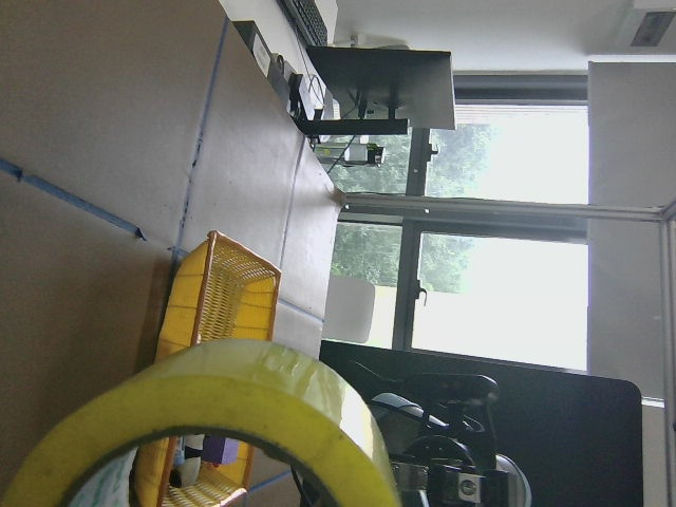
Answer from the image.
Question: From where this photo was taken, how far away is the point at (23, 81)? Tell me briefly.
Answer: Looks like 18.0 inches.

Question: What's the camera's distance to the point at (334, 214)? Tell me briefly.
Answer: Roughly 60.2 inches from the viewpoint.

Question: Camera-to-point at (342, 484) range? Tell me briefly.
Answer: 5.1 inches, roughly.

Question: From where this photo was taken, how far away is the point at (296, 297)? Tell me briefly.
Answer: 49.3 inches or so.

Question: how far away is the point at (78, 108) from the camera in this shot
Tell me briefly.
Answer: I'd estimate 20.7 inches.

